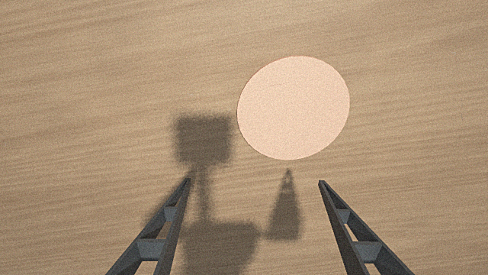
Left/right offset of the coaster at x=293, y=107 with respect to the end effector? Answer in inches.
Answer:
Right 1.4 in.
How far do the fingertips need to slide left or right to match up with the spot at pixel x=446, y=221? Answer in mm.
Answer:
Right 234 mm.
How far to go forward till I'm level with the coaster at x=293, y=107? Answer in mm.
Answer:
Around 67 mm.
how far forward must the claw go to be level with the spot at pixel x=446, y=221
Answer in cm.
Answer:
Around 7.3 cm.
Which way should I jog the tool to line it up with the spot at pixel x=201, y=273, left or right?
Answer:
Left.
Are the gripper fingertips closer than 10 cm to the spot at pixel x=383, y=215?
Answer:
No.
